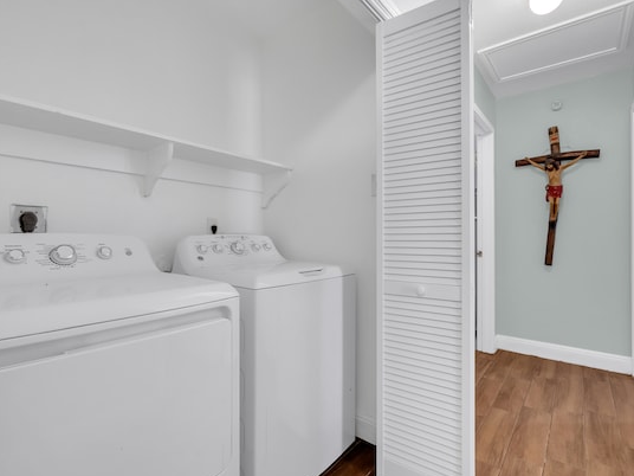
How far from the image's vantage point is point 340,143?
1.93 meters

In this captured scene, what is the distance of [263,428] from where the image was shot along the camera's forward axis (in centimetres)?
126

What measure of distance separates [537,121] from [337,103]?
82.0 inches

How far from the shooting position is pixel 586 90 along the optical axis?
278cm

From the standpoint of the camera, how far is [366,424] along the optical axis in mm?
1799

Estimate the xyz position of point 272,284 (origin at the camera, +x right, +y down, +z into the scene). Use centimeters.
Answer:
(-17, 18, 131)

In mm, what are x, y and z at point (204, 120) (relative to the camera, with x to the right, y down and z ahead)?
(-652, -679, 1966)

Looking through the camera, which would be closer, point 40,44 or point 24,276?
point 24,276

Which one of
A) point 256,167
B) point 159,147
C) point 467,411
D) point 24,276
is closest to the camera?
point 24,276

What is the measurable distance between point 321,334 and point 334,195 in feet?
2.60

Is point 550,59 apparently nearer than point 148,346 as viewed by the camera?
No

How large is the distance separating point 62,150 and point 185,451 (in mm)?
1250

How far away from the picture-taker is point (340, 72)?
6.37ft

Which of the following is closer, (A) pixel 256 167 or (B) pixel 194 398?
(B) pixel 194 398

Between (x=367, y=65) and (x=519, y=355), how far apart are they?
2748 mm

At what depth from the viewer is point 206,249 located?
5.52 ft

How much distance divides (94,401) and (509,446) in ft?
6.27

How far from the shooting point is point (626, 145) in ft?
8.60

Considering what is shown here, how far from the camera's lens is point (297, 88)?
2.13 metres

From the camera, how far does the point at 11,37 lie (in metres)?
1.28

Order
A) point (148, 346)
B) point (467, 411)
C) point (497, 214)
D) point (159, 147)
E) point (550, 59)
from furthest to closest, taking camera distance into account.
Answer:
point (497, 214), point (550, 59), point (159, 147), point (467, 411), point (148, 346)

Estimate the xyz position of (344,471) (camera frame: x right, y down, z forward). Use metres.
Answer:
(0.13, 1.10, 1.59)

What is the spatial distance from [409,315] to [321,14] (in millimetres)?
1780
